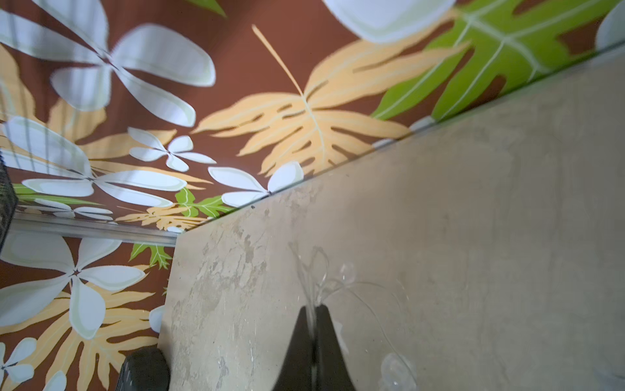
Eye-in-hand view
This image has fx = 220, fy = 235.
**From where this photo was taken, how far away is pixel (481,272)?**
The camera depth at pixel (481,272) is 16.5 cm.

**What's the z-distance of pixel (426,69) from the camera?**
From the viewpoint of this photo, pixel (426,69) is 17.5 cm away.

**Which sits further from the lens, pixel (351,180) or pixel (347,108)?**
Between pixel (347,108) and pixel (351,180), the one lying at greater depth is pixel (351,180).

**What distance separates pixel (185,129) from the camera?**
Along the camera's viewing axis, pixel (185,129) is 24.0 cm out.

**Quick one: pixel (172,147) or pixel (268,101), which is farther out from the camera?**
As for pixel (268,101) and pixel (172,147), the farther away is pixel (172,147).

